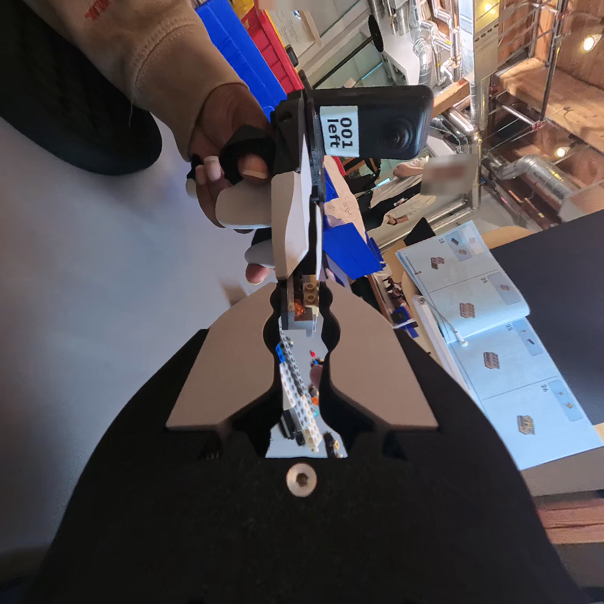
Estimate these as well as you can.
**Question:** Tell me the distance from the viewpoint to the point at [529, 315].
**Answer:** 39.4 cm

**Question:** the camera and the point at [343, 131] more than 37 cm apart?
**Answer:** No

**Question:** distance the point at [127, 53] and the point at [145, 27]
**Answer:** 2.1 cm

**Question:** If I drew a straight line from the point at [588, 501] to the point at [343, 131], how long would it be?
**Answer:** 287.0 cm

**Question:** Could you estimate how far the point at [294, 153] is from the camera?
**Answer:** 13.4 cm

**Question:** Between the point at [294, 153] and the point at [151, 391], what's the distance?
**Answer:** 12.7 cm

